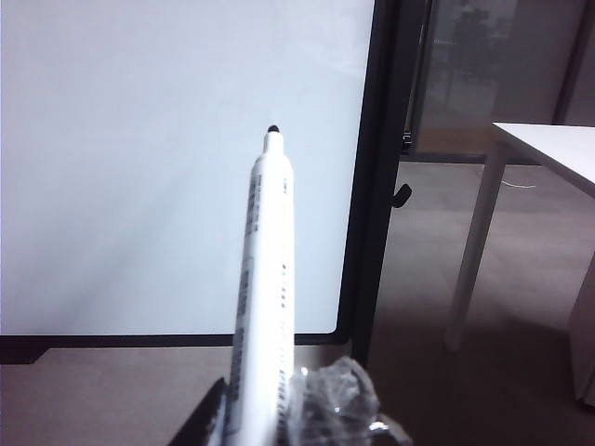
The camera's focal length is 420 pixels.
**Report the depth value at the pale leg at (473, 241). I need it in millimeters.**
about 1260 millimeters

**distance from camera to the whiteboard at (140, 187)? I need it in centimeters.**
about 38.5 centimeters

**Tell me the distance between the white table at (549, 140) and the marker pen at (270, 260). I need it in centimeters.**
about 110.4 centimeters

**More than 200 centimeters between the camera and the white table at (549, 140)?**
nope

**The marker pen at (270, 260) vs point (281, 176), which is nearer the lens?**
the marker pen at (270, 260)

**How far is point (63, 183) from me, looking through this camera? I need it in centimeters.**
about 37.8 centimeters

